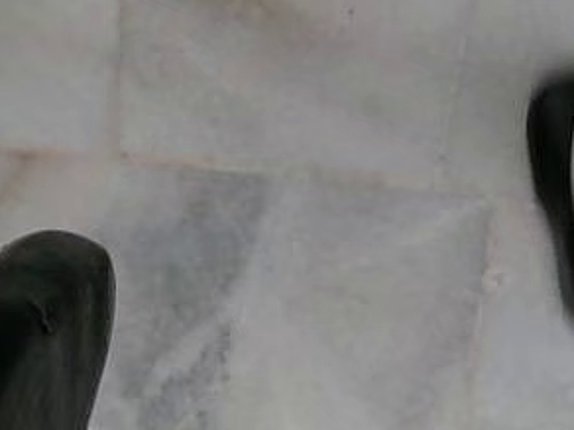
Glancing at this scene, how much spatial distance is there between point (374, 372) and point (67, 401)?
0.59 meters

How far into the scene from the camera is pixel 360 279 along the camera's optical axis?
2.107 feet

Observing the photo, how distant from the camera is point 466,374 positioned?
24.94 inches

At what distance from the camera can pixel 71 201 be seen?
692 millimetres

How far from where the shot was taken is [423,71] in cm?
59.9

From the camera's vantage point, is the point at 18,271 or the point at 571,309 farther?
the point at 571,309

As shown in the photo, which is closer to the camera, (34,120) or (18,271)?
(18,271)

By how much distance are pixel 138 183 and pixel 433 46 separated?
0.876ft

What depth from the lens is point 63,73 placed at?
2.201 feet

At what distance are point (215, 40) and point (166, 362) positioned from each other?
0.28 m

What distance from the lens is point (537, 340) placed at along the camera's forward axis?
2.018 ft

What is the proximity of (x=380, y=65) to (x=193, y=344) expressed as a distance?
284mm

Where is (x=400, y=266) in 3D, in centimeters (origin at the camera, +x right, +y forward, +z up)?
(9.1, 63.2, -4.1)

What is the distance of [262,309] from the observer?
668 millimetres

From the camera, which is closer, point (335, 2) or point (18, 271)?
point (18, 271)

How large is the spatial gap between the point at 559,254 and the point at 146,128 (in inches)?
13.55

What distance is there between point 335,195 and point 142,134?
0.17 meters

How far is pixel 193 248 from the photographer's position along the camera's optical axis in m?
0.67

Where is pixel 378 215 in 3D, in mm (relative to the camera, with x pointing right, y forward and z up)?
(73, 629, 0)

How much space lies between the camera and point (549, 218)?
59.7cm

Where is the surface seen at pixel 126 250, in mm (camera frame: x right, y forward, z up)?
(-136, 688, -30)
